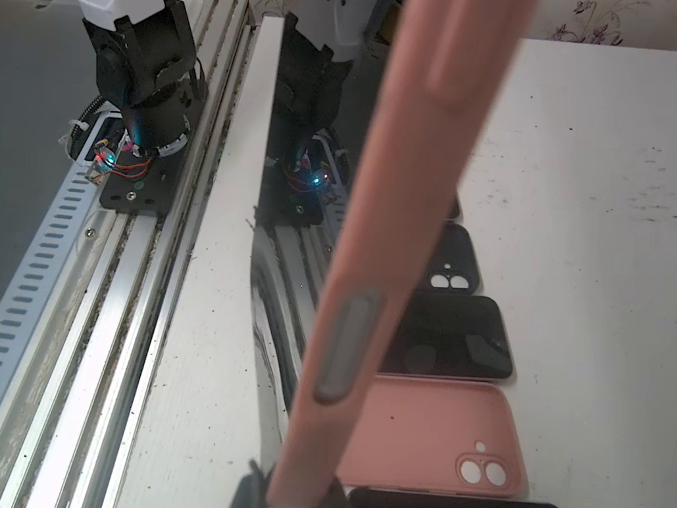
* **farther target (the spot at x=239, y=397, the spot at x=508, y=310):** The spot at x=508, y=310.
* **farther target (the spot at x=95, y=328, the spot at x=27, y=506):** The spot at x=95, y=328.
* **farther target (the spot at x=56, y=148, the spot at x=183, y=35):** The spot at x=56, y=148.
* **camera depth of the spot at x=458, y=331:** 38.6 cm.
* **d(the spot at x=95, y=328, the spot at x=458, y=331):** 30.7 cm.
